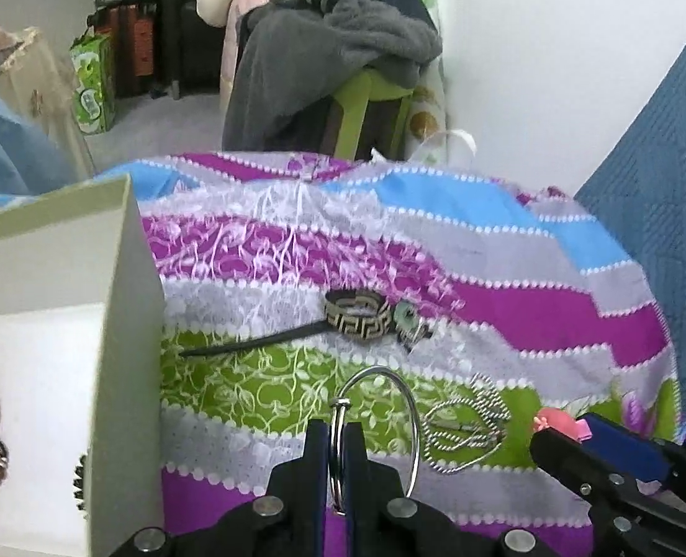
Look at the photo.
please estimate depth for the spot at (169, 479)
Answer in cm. 17.3
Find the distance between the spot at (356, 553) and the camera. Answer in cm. 5.8
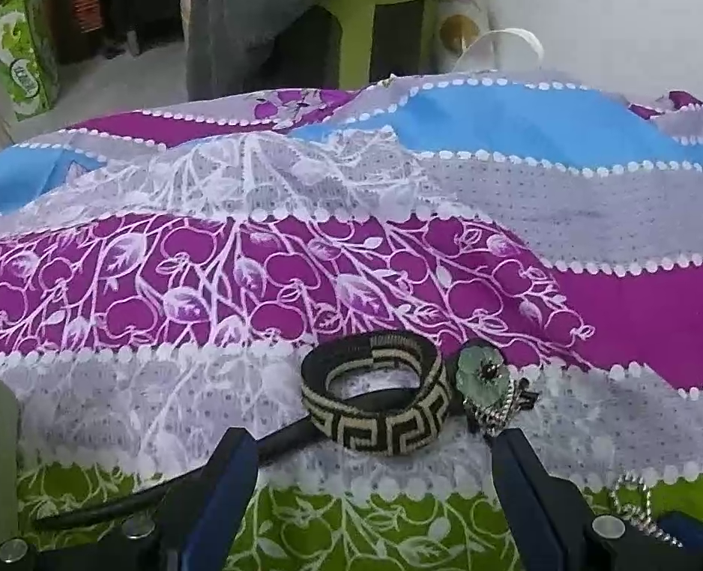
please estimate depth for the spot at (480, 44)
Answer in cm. 45.6
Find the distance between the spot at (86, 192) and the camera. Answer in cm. 19.6
